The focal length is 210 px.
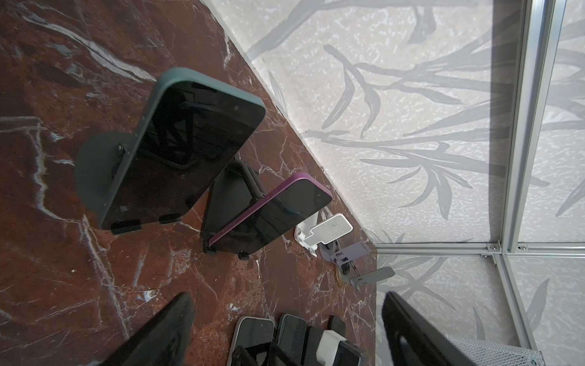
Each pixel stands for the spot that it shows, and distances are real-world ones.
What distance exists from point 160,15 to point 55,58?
135 millimetres

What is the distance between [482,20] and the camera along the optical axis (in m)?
0.309

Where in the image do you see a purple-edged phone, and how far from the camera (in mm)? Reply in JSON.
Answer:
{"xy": [267, 217], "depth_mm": 234}

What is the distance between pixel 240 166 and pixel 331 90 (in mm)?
259

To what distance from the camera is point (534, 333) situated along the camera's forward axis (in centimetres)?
57.0

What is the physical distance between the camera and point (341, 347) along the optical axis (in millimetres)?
231

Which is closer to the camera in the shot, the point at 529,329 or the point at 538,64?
the point at 538,64

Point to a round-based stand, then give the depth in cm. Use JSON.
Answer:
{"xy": [92, 171], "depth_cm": 19.0}

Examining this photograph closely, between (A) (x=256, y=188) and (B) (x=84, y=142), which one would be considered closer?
(B) (x=84, y=142)

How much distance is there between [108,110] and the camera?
0.207 m

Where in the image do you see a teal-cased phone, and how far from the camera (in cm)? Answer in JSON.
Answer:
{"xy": [179, 152], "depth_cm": 13.5}

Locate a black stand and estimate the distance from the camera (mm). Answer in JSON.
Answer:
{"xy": [228, 193], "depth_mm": 304}

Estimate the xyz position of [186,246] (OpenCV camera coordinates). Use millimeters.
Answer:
(-126, 70, 249)

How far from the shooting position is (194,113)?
117 mm

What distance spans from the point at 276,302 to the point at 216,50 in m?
0.393

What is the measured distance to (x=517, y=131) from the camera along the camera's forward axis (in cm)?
37.9

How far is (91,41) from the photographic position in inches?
8.03

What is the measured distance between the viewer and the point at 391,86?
1.336ft

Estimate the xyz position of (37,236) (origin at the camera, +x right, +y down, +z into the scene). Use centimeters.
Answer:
(-19.6, 3.8, 15.8)

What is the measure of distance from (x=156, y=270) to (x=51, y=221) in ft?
0.308

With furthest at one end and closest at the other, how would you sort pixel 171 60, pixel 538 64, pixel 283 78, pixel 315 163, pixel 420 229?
pixel 420 229, pixel 315 163, pixel 283 78, pixel 538 64, pixel 171 60
